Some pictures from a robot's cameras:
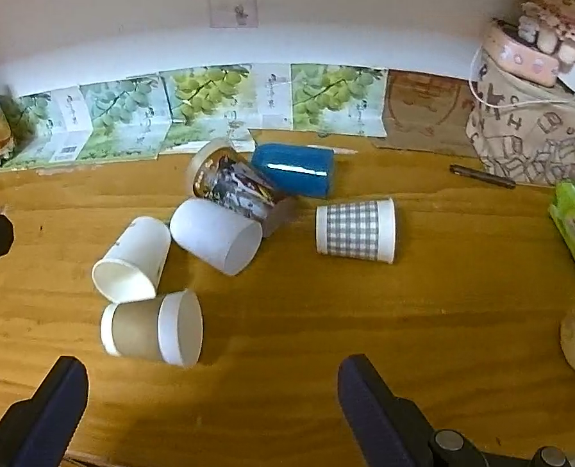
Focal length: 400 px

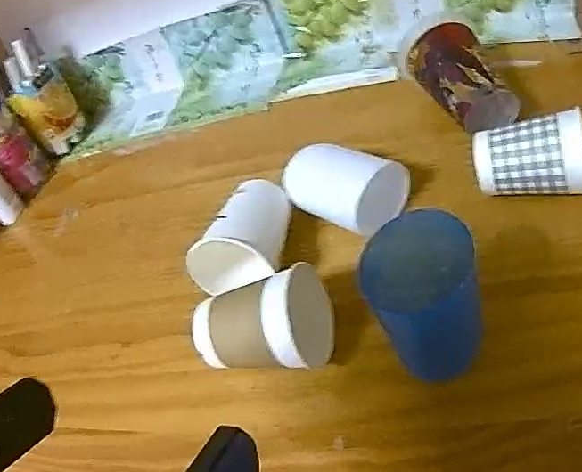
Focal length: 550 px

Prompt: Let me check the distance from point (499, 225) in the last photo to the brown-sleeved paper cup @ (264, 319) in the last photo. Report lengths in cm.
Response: approx. 19.7 centimeters

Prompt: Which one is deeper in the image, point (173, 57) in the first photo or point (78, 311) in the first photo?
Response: point (173, 57) in the first photo

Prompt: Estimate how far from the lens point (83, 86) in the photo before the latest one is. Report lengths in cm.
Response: approx. 59.0 centimeters

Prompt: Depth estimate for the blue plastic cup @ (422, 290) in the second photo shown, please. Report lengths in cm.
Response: approx. 27.4 centimeters

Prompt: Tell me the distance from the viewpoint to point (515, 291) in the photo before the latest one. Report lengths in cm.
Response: approx. 42.6 centimeters

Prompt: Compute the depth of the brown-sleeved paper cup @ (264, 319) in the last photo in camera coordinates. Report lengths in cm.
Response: approx. 35.1 centimeters

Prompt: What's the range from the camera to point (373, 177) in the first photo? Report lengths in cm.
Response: approx. 55.5 centimeters

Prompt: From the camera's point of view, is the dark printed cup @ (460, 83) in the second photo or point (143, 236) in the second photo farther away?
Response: point (143, 236) in the second photo

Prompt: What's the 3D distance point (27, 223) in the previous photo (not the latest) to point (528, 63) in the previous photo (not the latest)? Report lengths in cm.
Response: approx. 76.6 centimeters

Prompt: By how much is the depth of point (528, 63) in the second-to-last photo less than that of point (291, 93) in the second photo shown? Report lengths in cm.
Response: 19.0 centimeters

